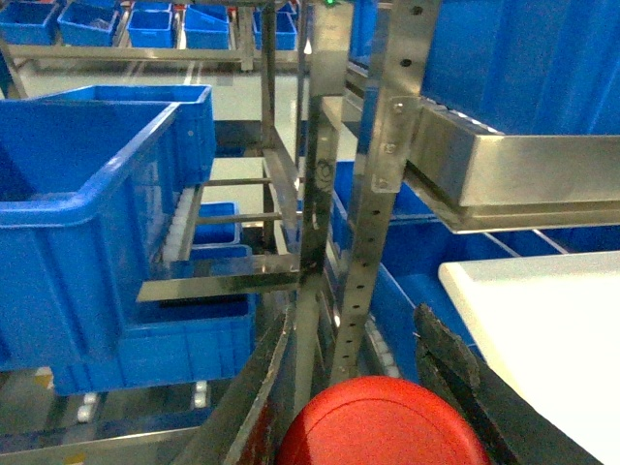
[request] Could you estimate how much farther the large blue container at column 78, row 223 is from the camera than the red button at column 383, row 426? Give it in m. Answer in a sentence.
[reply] How much farther the large blue container at column 78, row 223 is than the red button at column 383, row 426 from the camera: 0.243 metres.
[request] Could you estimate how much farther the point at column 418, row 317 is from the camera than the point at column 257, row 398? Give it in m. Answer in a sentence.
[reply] How much farther the point at column 418, row 317 is than the point at column 257, row 398 from the camera: 0.028 metres.
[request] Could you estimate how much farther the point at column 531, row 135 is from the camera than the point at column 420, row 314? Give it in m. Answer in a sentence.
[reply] How much farther the point at column 531, row 135 is than the point at column 420, row 314 from the camera: 0.273 metres.
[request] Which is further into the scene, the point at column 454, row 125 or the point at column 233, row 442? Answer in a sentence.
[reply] Looking at the point at column 454, row 125 and the point at column 233, row 442, the one further back is the point at column 454, row 125.
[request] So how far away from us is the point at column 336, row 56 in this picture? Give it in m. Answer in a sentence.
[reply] From the viewpoint of this photo, the point at column 336, row 56 is 0.443 metres away.
